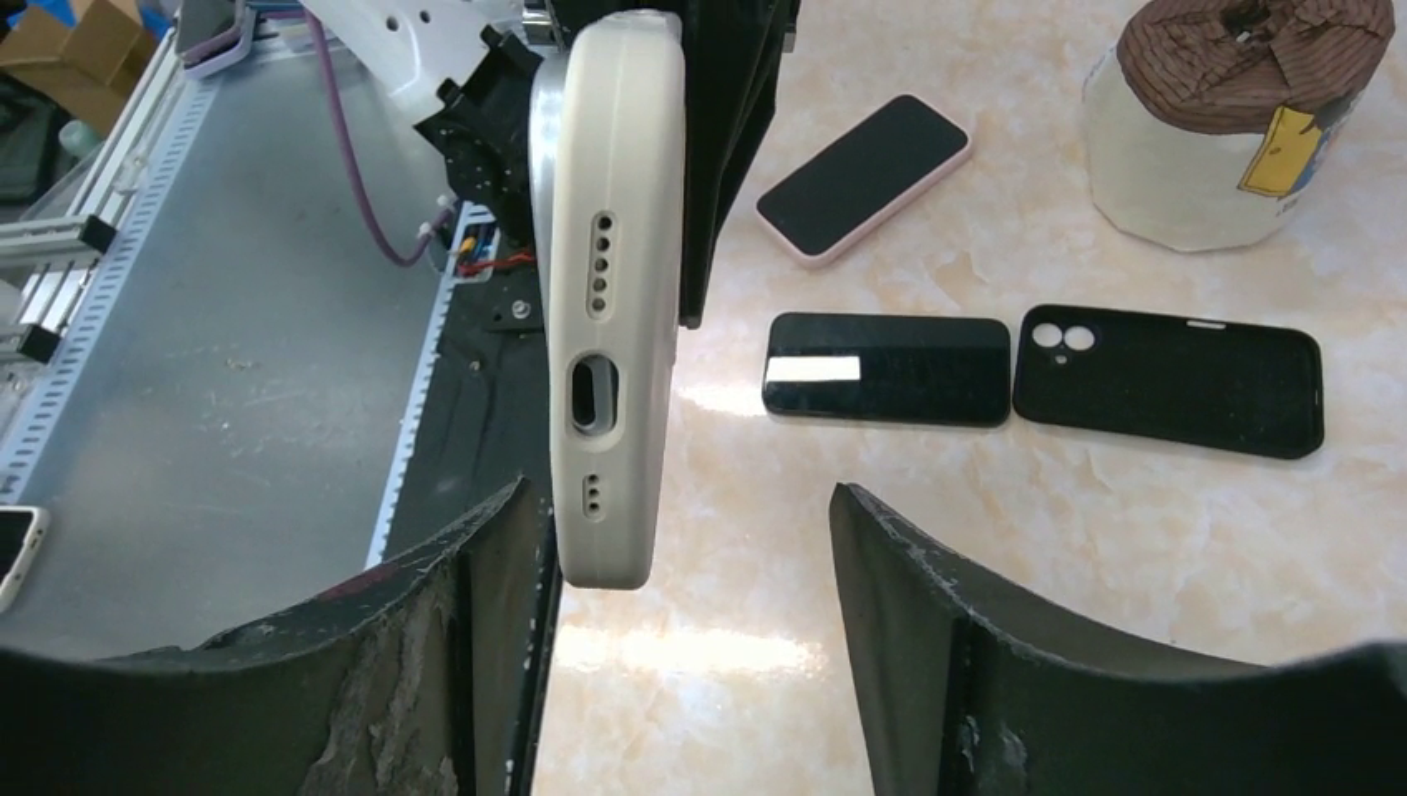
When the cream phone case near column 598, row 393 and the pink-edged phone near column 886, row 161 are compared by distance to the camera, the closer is the cream phone case.
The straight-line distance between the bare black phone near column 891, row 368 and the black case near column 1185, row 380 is 6 in.
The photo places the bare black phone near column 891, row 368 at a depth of 18 in.
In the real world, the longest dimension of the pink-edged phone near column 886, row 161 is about 6 in.
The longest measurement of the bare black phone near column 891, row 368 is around 6 in.
